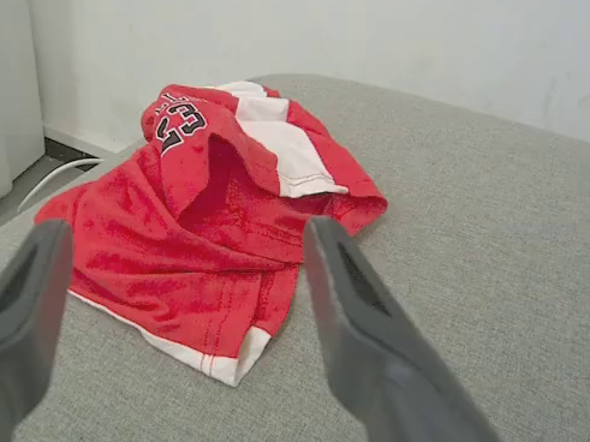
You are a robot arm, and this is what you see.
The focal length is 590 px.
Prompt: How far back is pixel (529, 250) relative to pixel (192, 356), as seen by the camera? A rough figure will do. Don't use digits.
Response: Eight centimetres.

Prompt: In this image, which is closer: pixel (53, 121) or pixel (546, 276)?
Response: Pixel (546, 276).

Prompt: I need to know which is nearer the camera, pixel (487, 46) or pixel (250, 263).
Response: Pixel (250, 263).

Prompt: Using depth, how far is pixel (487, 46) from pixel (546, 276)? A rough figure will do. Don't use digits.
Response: Forty-three centimetres.

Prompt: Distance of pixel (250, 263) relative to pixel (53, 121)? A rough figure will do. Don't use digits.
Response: Ninety-five centimetres.

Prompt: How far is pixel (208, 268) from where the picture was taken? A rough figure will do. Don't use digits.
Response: Thirty-two centimetres.

